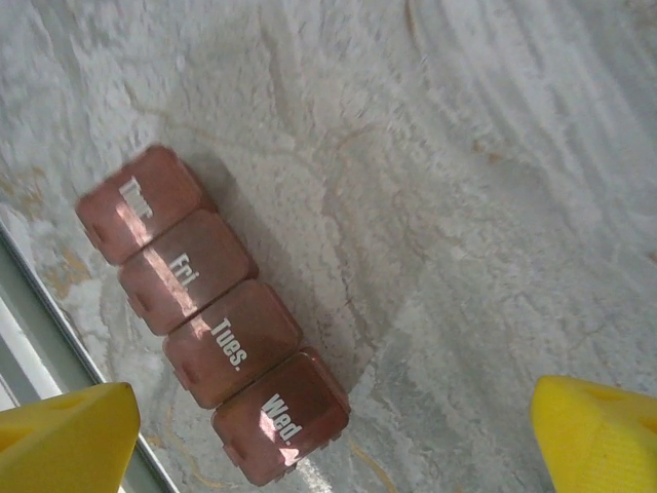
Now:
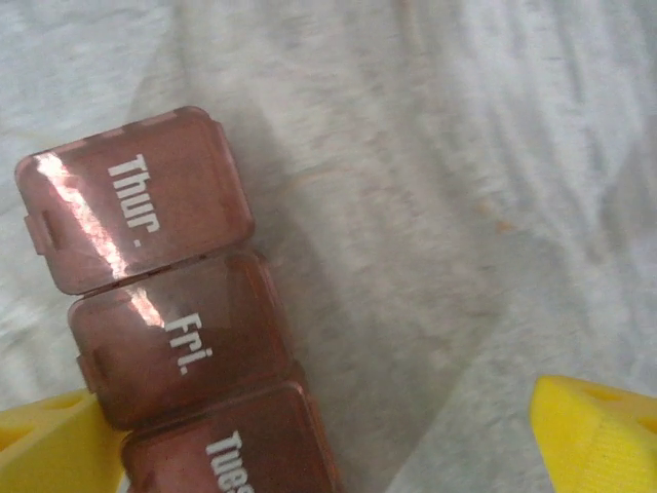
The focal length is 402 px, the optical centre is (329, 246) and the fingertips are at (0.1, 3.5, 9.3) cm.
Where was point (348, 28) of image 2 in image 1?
[377, 42]
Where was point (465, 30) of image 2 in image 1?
[453, 34]
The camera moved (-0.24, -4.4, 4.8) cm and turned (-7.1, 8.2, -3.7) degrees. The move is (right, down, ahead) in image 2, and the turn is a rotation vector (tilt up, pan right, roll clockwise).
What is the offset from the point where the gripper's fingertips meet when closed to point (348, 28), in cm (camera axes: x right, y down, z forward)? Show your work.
Same point in image 1: (377, 42)
Lens distortion: small
With the camera's turn undone = (377, 42) rotated by (7.1, -8.2, 3.7) degrees = (336, -21)
Disparity in y = -21 - 28 = -49 px
Pixels from centre = -21 - 246 = -267 px
Depth = (focal length * move down - pixels from centre * move ahead) / disparity = (402 * (-4.4) - (-267) * 4.8) / (-49) = (-1768.8 - (-1281.6)) / (-49) = -487.2 / (-49) = 9.9 cm
Right of the camera = (x - centre x) * depth / focal length = (348 - 329) * 9.9 / 402 = 0.5 cm
Down from the camera = (y - centre y) * depth / focal length = (28 - 246) * 9.9 / 402 = -5.4 cm
Offset = (right, down, depth) - fingertips = (0.5, -5.4, 9.9) - (0.1, 3.5, 9.3) = (0.4, -8.9, 0.6) cm
Between the fingers? no
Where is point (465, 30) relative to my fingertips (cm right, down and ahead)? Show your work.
Same point in image 1: (453, 34)
Lens distortion: small
With the camera's turn undone = (453, 34) rotated by (7.1, -8.2, 3.7) degrees = (414, -18)
Disparity in x = 414 - 465 = -51 px
Pixels from centre = 414 - 329 = 85 px
Depth = (focal length * move right - pixels from centre * move ahead) / disparity = (402 * (-0.24) - 85 * 4.8) / (-51) = (-96.48 - 408) / (-51) = -504.48 / (-51) = 9.9 cm
Right of the camera = (x - centre x) * depth / focal length = (465 - 329) * 9.9 / 402 = 3.3 cm
Down from the camera = (y - centre y) * depth / focal length = (30 - 246) * 9.9 / 402 = -5.3 cm
Offset = (right, down, depth) - fingertips = (3.3, -5.3, 9.9) - (0.1, 3.5, 9.3) = (3.2, -8.8, 0.6) cm
Between the fingers? no
